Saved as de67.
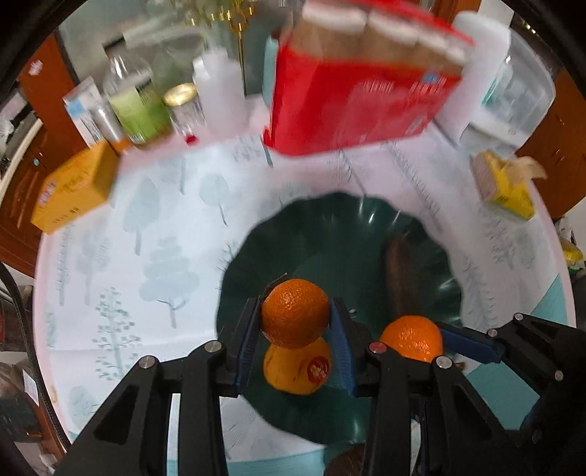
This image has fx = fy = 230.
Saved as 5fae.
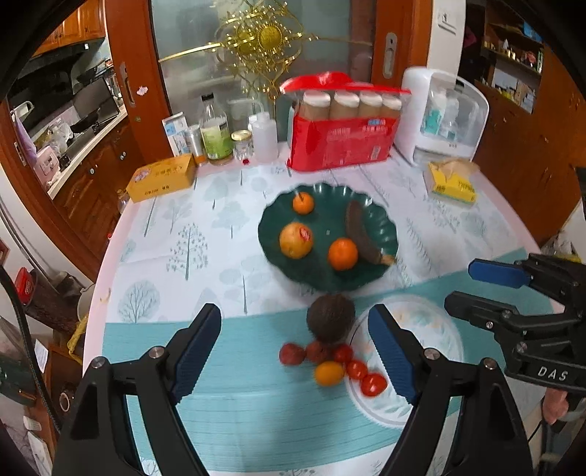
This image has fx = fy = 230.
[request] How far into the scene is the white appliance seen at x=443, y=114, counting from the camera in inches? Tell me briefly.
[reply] I'd estimate 18.2 in.
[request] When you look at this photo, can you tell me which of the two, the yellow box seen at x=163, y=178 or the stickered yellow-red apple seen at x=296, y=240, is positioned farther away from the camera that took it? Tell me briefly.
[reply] The yellow box is more distant.
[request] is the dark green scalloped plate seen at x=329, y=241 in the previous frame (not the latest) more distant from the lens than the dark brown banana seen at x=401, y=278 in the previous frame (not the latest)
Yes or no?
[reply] yes
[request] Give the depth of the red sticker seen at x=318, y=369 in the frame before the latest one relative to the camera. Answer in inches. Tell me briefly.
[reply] It's about 5.4 in away.
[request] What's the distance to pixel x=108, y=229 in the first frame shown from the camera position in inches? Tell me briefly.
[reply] Roughly 8.8 in from the viewpoint.
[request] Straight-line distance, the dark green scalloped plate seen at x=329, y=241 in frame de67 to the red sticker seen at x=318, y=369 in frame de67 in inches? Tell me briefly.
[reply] About 4.9 in.
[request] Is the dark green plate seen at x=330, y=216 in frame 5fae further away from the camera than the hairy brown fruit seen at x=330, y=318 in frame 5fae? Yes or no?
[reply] yes
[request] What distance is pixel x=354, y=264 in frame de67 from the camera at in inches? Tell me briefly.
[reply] That's 8.5 in.
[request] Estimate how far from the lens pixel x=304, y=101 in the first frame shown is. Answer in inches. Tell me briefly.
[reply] The depth is 7.1 in.
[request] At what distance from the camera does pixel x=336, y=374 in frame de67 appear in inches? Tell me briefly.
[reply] Estimated at 6.9 in.
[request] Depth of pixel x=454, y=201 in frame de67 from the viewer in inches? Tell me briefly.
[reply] It's about 10.4 in away.
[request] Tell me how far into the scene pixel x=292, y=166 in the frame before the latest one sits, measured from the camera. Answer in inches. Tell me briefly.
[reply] 10.5 in from the camera.
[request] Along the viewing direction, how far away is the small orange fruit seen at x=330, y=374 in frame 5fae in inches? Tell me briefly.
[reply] Estimated at 9.3 in.
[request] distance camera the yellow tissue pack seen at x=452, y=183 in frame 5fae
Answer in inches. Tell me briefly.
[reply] 16.6 in.
